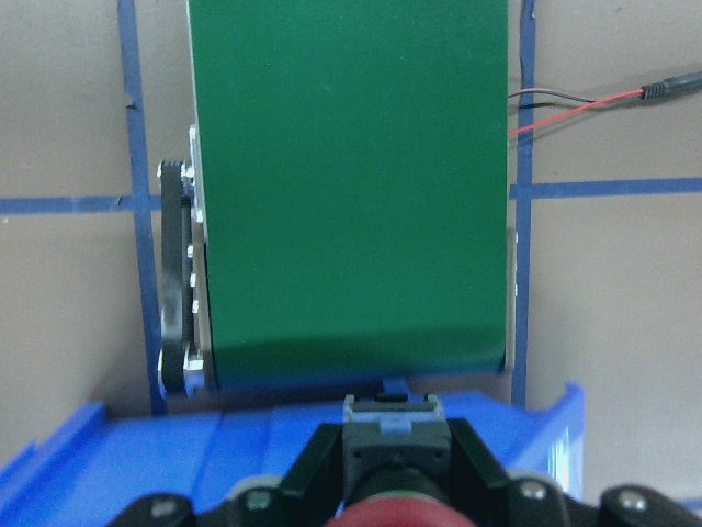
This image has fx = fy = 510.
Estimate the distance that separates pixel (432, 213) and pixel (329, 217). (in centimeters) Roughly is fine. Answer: 5 cm.
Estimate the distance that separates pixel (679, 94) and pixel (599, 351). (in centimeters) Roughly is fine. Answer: 17 cm.
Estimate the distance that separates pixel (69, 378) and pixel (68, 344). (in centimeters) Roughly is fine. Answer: 2 cm.
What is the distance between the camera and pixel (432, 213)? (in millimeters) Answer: 251 mm.
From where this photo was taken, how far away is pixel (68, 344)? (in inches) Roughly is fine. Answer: 12 in.
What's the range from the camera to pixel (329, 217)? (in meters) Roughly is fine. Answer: 0.25 m.
